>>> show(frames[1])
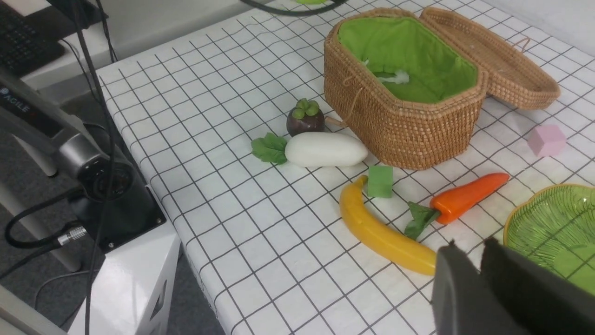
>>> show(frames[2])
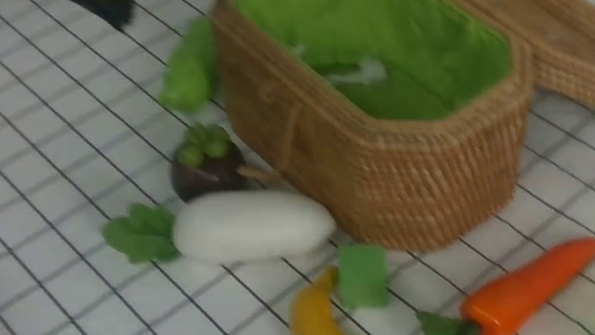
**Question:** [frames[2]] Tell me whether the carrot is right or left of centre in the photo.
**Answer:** right

